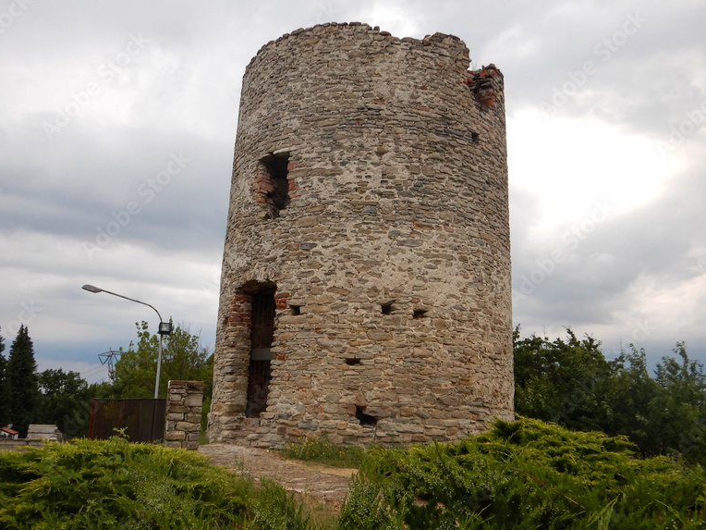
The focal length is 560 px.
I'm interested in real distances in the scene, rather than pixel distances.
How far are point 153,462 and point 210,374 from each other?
2165cm

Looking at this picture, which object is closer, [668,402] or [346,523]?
[346,523]

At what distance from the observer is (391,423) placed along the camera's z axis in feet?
29.2

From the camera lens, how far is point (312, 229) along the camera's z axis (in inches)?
385

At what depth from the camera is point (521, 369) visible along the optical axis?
1580cm

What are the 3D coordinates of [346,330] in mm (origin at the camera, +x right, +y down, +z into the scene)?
(-119, 1096, 9255)

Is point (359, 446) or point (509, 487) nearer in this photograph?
point (509, 487)

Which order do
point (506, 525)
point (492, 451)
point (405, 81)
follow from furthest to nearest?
point (405, 81)
point (492, 451)
point (506, 525)

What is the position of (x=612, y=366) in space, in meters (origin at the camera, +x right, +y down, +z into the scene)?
(6.41, 2.52, 13.85)

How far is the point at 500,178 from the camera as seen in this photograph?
1120cm

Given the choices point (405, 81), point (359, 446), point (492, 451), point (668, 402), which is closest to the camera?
point (492, 451)

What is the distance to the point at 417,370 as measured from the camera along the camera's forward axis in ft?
30.1

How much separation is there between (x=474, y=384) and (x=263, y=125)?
20.6 ft

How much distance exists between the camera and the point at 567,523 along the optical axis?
290 centimetres

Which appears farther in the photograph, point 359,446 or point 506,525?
point 359,446

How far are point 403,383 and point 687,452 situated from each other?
7225 millimetres

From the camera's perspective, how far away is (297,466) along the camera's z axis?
767 cm

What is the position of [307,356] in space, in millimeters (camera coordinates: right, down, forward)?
(-772, 1536, 9273)

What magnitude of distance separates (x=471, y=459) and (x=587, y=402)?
377 inches

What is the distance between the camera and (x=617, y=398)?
12.5m

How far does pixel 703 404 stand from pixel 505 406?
7.96 metres

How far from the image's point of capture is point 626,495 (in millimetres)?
2935

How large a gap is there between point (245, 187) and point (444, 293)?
174 inches
